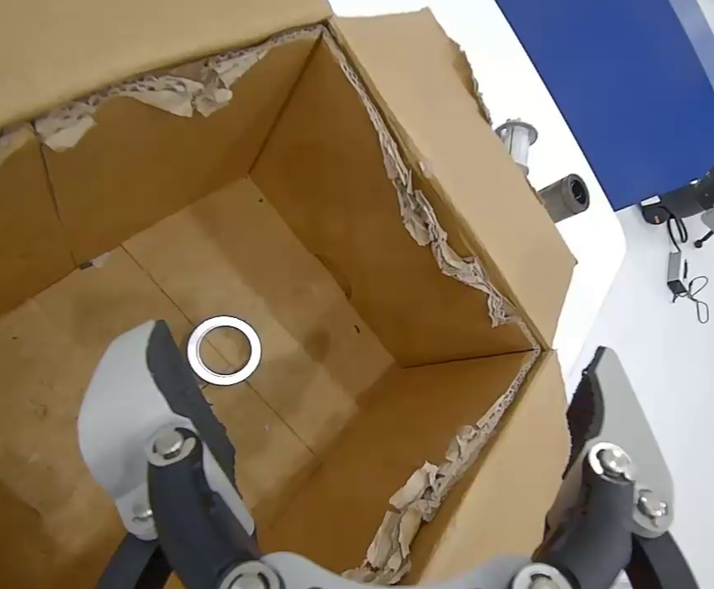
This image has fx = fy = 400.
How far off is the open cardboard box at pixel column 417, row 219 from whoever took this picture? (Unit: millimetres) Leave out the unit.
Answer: 243
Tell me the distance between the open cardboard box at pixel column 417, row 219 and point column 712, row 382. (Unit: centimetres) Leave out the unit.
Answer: 323
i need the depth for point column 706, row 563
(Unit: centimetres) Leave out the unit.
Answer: 185
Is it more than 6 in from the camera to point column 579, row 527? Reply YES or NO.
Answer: NO
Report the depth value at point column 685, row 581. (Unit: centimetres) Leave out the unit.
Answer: 6
